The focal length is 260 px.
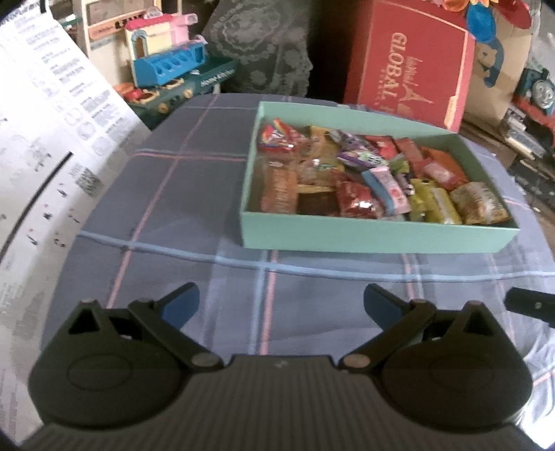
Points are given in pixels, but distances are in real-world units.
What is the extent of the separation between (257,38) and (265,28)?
57mm

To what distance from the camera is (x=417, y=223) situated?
0.787 feet

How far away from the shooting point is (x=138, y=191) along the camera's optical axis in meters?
0.318

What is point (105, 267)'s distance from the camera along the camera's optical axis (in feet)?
0.790

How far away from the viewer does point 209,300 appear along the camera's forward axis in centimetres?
23.4

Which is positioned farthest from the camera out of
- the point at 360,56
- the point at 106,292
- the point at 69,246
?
the point at 360,56

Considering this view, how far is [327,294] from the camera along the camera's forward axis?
0.248 meters

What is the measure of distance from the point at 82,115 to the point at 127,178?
0.215m

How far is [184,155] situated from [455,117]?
690mm

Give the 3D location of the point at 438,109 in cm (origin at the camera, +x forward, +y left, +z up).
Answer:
(55.3, -43.1, 30.5)

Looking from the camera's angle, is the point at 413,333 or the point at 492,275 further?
the point at 492,275

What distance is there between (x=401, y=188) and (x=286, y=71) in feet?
2.519

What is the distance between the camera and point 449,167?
14.52 inches

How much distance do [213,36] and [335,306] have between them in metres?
1.128

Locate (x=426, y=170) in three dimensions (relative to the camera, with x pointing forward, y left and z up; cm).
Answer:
(35.5, -23.2, 8.1)

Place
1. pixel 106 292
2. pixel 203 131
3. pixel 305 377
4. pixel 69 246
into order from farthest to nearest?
1. pixel 203 131
2. pixel 69 246
3. pixel 106 292
4. pixel 305 377

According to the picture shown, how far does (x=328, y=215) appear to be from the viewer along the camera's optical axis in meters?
0.274

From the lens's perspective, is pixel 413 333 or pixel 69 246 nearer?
pixel 413 333

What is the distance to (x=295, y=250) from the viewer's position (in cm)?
27.6

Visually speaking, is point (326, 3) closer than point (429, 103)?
No

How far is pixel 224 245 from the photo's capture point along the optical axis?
10.82 inches

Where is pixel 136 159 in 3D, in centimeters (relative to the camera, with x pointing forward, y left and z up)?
(36.5, 23.2, 10.1)

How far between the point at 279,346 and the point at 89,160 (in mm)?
440
